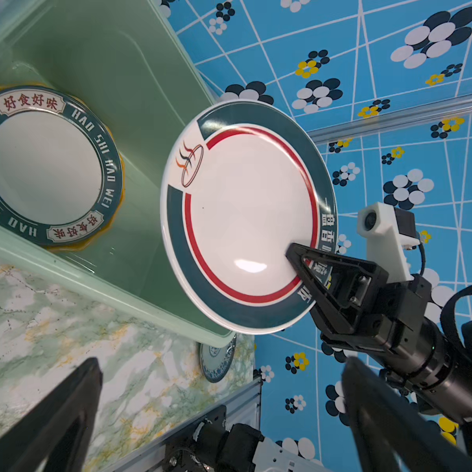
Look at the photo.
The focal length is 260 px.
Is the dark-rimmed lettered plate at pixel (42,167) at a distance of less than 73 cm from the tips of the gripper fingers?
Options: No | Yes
Yes
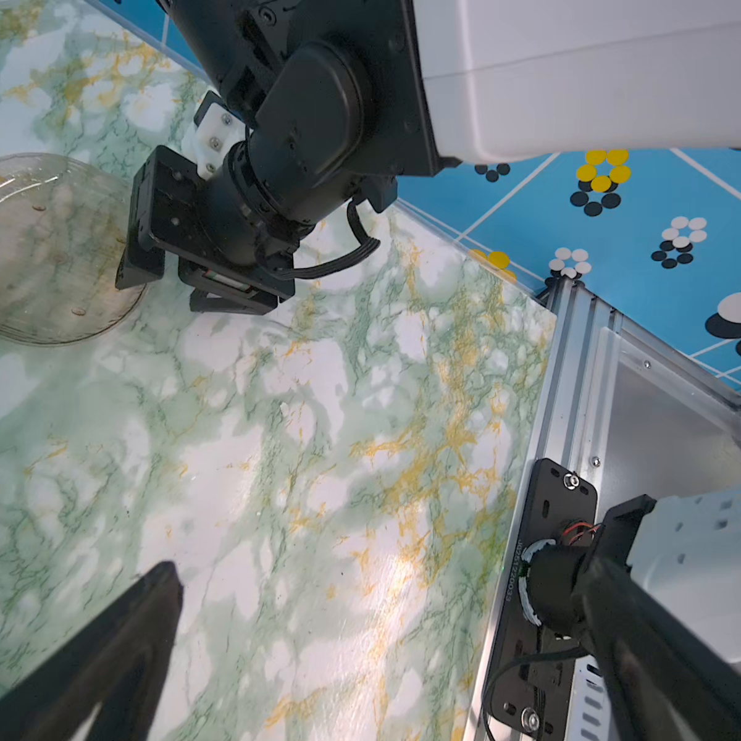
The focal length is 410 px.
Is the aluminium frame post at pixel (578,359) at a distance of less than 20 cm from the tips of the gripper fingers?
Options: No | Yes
No
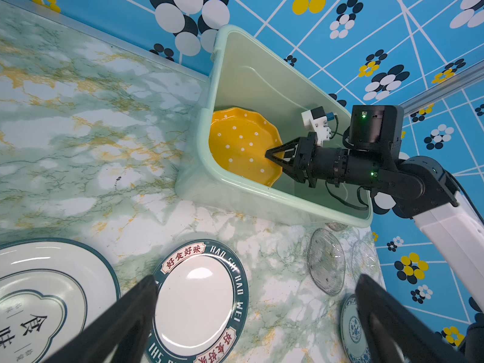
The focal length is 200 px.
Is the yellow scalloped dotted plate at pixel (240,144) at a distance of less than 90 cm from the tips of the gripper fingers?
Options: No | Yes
Yes
